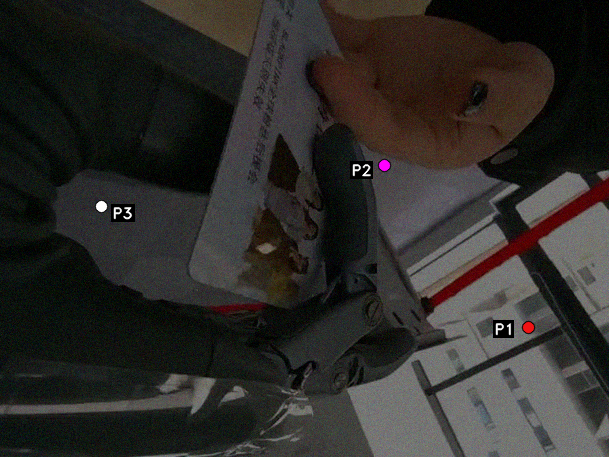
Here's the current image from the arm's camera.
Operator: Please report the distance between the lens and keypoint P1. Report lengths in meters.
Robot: approximately 3.15 m
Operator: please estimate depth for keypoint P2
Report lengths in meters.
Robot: approximately 2.24 m
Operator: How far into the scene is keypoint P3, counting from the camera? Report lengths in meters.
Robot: approximately 1.75 m
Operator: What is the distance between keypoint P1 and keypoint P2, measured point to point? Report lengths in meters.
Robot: approximately 2.00 m
